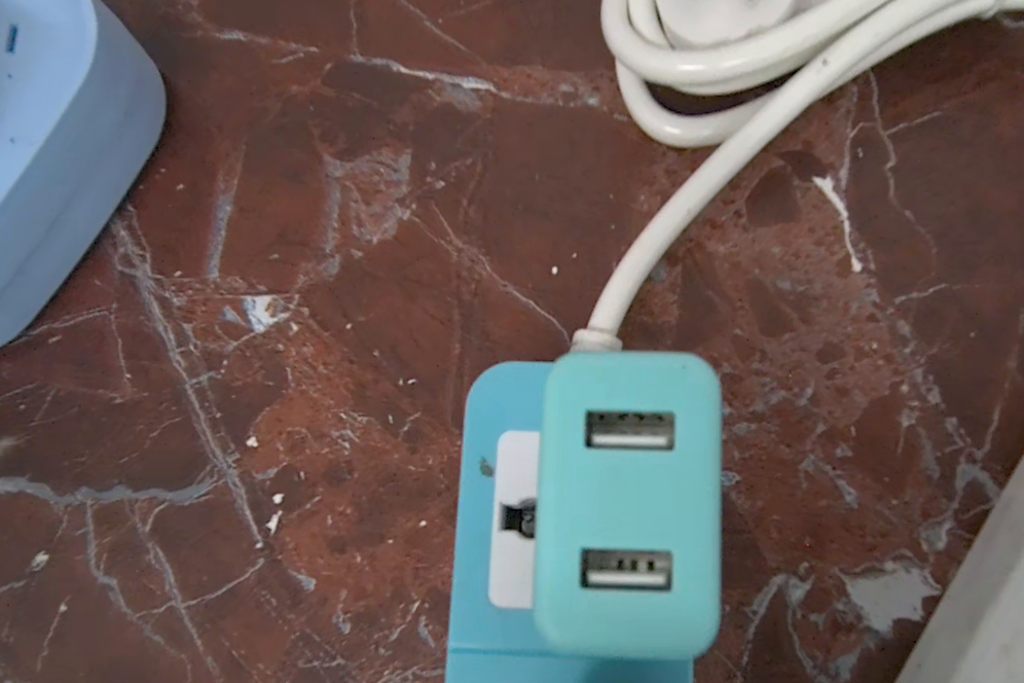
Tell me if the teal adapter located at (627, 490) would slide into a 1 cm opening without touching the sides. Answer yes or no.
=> No
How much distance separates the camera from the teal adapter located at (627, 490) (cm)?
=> 9.6 cm
